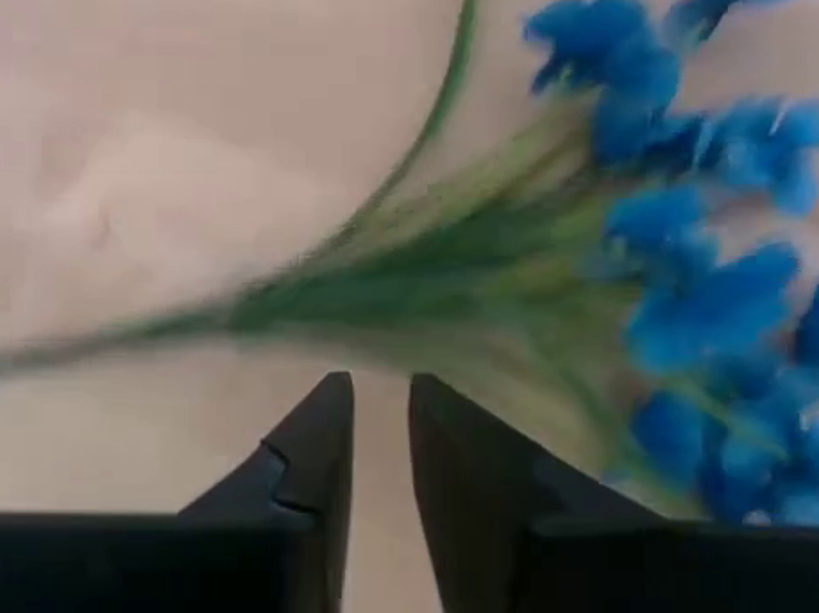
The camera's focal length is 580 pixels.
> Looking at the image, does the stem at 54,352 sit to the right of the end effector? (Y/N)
N
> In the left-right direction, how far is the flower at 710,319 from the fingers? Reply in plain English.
I need to move sideways to line up with the flower at 710,319, and the move is 0.078 metres to the right.
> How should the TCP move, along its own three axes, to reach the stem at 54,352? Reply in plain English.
In the end effector's own frame, reaching the stem at 54,352 takes a move of 0.102 metres to the left, 0.029 metres down and 0.076 metres forward.
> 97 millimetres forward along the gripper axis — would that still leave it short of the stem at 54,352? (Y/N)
N
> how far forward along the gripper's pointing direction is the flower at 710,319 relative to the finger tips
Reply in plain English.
Ignoring sideways offset, the flower at 710,319 is ahead of the fingertips along the tool axis by 0.028 metres.
